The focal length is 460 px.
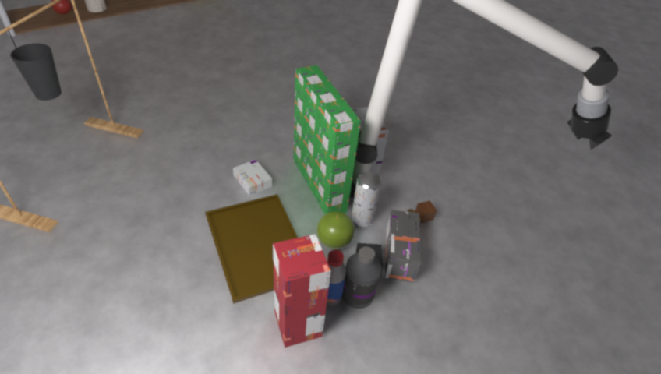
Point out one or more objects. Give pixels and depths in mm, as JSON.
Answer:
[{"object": "can", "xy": [365, 199], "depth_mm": 1001}, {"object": "tray", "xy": [249, 243], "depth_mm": 1010}, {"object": "box", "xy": [300, 288], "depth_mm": 722}]

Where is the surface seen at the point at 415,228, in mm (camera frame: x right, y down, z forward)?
(182, 90, 983)

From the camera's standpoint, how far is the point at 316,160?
105.1 cm

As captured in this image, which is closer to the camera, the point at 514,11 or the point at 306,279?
the point at 306,279

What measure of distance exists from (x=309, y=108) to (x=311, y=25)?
90.1cm

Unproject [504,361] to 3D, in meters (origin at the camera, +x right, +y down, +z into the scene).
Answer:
(0.329, 0.329, 0.864)

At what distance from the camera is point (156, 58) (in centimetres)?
152.6

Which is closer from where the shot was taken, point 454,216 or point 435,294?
point 435,294

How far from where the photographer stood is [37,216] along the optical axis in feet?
3.301

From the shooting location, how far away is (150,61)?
4.943ft

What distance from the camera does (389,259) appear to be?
3.075ft

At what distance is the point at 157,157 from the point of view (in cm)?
118.6

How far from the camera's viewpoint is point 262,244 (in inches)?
39.79

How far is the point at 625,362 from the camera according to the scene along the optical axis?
2.887 feet

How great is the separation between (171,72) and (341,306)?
3.209ft

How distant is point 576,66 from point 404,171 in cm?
48.2

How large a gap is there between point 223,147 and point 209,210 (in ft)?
0.784

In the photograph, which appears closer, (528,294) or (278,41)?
(528,294)
